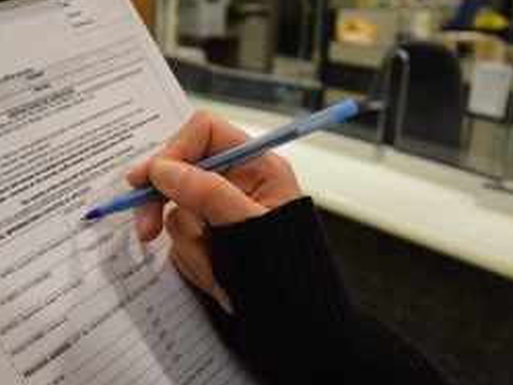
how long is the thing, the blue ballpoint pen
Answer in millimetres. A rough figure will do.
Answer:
around 135 mm
